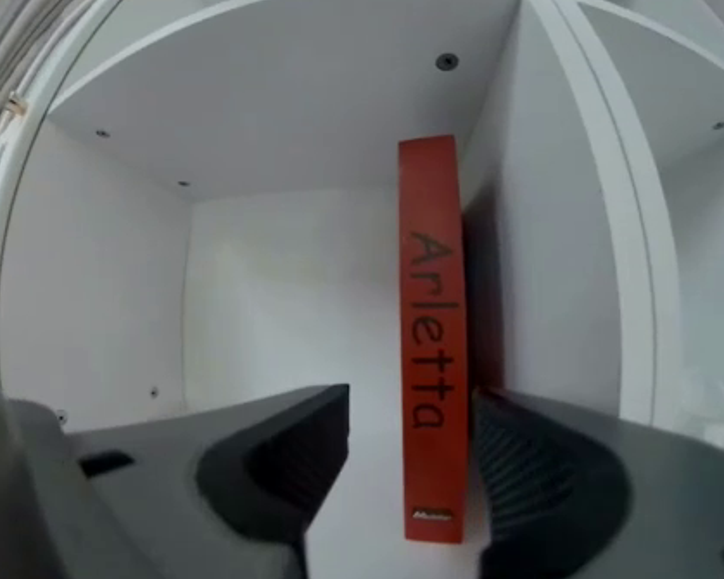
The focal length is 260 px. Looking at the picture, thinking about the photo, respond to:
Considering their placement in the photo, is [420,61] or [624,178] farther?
[420,61]

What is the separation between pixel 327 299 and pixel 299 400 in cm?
22.6

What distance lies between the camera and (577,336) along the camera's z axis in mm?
72

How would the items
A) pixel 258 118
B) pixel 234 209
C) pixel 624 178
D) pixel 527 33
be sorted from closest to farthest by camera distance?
1. pixel 624 178
2. pixel 527 33
3. pixel 258 118
4. pixel 234 209

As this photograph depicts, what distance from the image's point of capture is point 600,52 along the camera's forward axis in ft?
0.18

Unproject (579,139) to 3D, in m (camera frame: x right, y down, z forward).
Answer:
(0.073, -0.052, 0.061)

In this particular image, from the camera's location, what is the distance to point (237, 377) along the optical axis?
331 millimetres

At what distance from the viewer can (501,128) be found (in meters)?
0.12

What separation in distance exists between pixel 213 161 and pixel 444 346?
0.30 metres

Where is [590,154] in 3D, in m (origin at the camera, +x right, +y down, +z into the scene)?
(0.073, -0.044, 0.058)

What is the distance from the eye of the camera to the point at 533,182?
3.82 inches

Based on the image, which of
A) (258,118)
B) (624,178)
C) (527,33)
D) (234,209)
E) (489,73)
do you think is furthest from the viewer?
(234,209)

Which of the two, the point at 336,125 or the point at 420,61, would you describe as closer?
the point at 420,61

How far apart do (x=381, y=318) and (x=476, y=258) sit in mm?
136

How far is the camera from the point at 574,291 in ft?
0.24

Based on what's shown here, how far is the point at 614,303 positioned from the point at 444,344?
0.270 ft

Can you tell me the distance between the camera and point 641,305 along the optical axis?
5.0cm

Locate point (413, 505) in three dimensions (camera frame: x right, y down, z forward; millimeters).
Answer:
(24, 124, 126)

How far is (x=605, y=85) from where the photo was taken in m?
0.05

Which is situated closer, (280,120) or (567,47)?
(567,47)

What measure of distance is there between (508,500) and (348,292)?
0.26 m

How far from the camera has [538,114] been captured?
0.08m

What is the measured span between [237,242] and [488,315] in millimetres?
319
